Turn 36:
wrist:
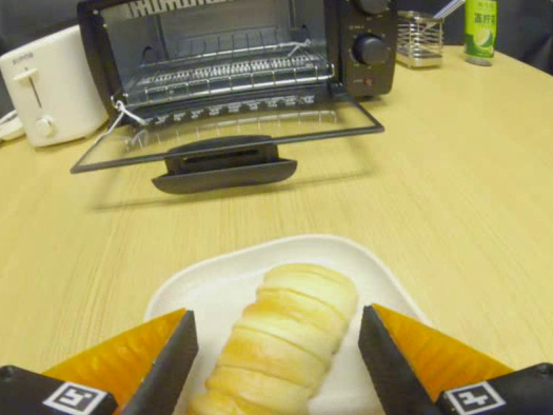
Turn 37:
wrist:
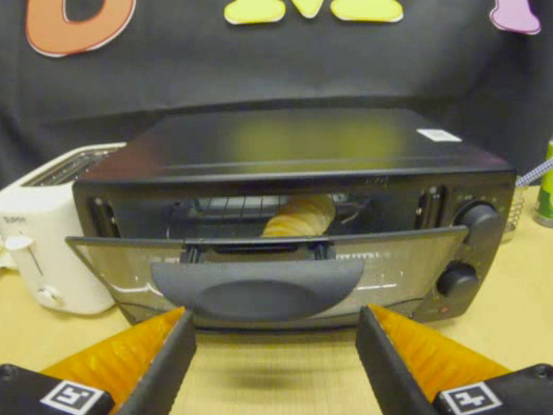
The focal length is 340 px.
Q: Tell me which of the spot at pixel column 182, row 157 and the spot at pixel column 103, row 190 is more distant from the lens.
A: spot at pixel column 182, row 157
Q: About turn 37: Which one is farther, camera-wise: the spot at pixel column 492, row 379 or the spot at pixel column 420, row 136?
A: spot at pixel column 420, row 136
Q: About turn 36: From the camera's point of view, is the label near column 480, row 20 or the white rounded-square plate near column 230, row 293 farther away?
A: label
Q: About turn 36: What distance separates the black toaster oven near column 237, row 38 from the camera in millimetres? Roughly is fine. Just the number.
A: 473
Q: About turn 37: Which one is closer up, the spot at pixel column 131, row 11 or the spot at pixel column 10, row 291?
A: spot at pixel column 10, row 291
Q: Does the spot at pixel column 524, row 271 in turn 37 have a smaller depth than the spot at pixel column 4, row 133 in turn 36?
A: Yes.
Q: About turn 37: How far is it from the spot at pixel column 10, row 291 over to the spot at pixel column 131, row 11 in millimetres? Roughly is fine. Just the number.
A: 593
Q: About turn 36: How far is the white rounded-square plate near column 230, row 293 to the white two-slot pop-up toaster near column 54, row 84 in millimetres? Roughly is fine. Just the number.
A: 345
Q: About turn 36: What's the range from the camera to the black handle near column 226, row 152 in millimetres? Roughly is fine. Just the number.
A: 246
